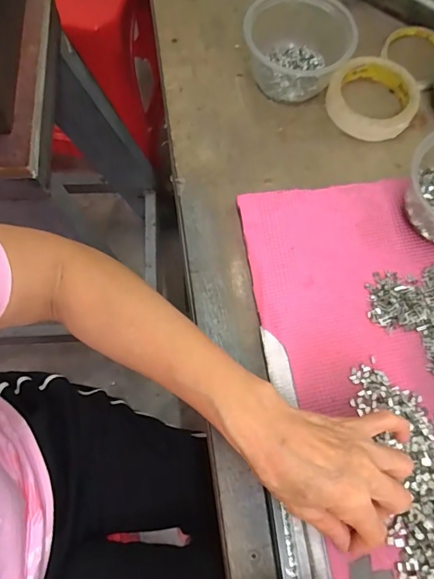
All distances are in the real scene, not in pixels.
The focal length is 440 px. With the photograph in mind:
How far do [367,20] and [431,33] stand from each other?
7.8 cm

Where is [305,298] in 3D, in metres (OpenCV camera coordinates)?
(0.085, 0.009, 0.414)

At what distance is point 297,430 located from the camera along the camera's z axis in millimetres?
304

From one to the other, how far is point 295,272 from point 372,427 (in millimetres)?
161

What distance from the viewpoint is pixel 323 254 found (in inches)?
16.87

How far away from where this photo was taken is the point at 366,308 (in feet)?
1.347

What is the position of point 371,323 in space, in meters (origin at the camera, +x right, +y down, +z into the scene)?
(0.143, 0.032, 0.404)

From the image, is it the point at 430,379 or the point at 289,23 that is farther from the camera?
the point at 289,23

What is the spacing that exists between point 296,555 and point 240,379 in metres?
0.140

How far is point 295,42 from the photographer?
1.647 feet

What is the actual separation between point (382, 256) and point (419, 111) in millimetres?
191

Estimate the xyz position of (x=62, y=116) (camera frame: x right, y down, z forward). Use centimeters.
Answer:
(-27.6, -30.8, 79.3)

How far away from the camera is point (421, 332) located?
400 mm

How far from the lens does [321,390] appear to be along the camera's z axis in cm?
38.1

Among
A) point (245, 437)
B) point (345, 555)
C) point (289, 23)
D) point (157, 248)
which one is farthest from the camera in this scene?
point (157, 248)

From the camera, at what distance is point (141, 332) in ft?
1.057

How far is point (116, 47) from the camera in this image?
903 millimetres

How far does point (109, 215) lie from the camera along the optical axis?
121.1 cm

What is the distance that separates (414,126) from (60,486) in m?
0.581

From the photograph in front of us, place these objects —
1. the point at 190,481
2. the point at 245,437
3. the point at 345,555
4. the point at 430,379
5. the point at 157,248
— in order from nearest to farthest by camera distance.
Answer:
1. the point at 245,437
2. the point at 345,555
3. the point at 430,379
4. the point at 190,481
5. the point at 157,248

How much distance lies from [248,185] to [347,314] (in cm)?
16.8

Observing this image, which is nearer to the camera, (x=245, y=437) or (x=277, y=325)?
(x=245, y=437)

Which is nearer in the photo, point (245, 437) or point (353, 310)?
point (245, 437)
